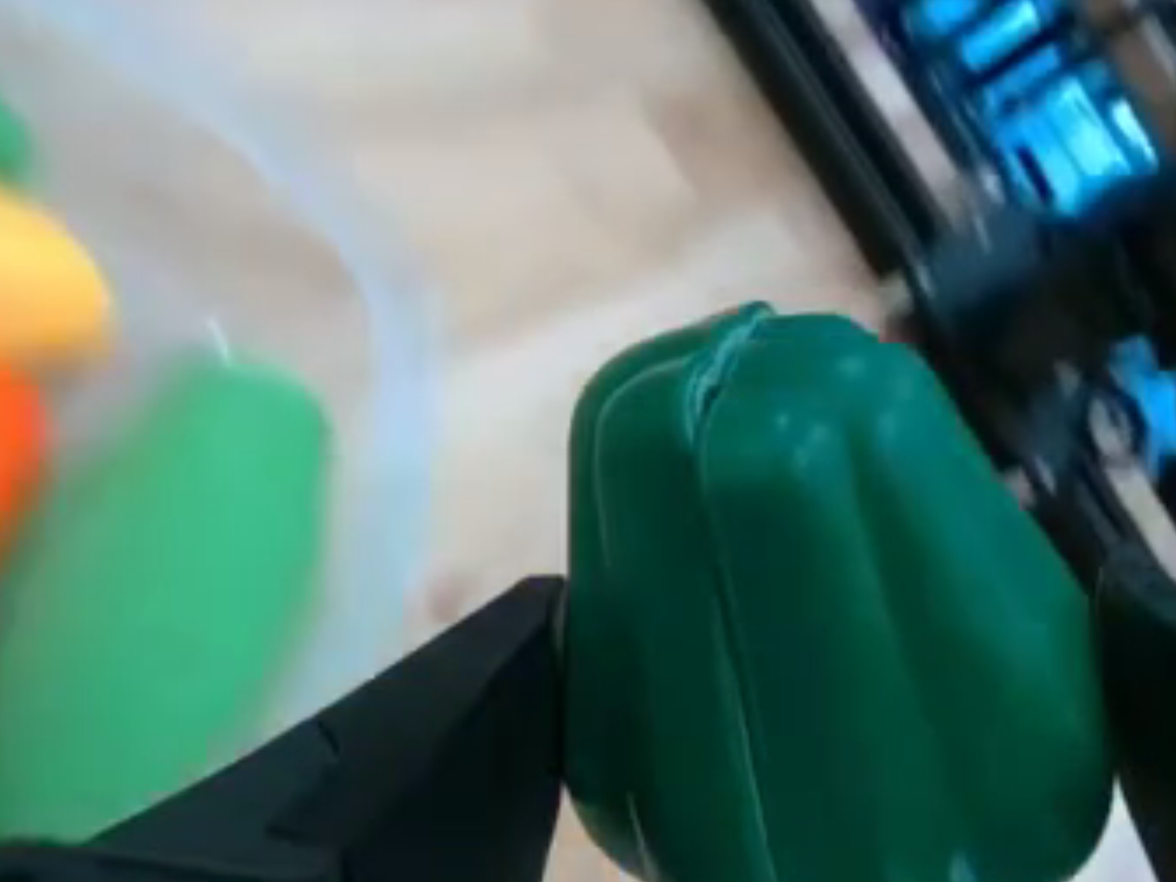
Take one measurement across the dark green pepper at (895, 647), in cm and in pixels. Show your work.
Actual size ≈ 4.2 cm
Edges: (565, 647), (1090, 647)
Apparent size = 1090 - 565 = 525 px
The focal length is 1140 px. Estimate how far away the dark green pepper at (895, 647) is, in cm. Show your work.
Depth = focal length · actual size / apparent size = 1140 · 4.2 / 525 = 9.1 cm
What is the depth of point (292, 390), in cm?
20.5
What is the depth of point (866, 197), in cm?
54.0
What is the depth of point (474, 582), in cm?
28.0
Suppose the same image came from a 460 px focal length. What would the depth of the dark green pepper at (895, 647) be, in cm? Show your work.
Depth = focal length · actual size / apparent size = 460 · 4.2 / 525 = 3.7 cm
